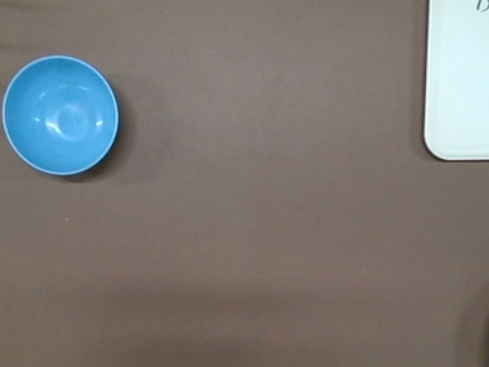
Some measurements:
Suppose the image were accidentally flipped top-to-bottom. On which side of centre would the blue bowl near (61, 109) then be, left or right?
left
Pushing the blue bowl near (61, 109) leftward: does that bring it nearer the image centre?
no
